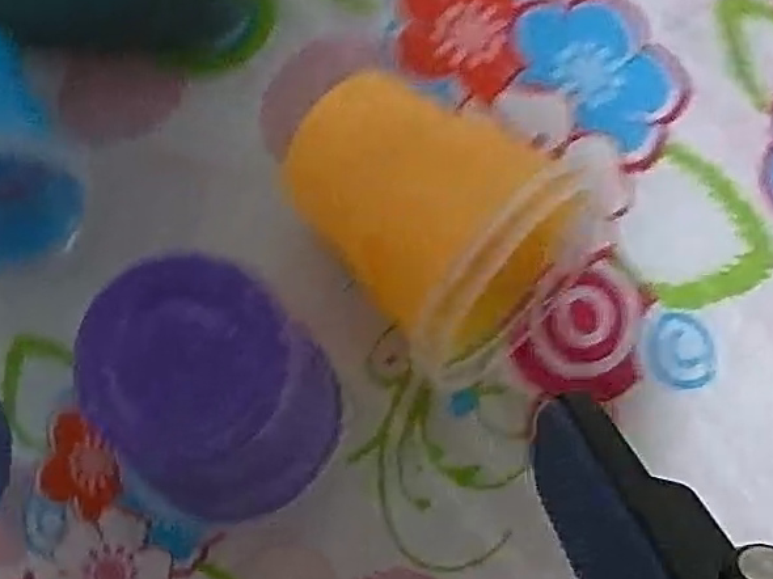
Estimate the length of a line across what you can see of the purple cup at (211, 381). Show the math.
Physical span ≈ 5.4 cm
Edges: (119, 466), (287, 313)
Apparent span = √((287 - 119)² + (466 - 313)²) = 227 px
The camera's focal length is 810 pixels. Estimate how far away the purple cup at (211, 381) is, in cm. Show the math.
Distance from the camera = focal length × physical span / apparent span = 810 × 5.4 / 227 = 19.3 cm
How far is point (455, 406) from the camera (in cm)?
24.8
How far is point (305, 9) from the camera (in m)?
0.33
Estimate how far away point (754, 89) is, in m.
0.28
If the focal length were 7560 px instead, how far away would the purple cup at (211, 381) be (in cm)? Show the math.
Distance from the camera = focal length × physical span / apparent span = 7560 × 5.4 / 227 = 179.8 cm
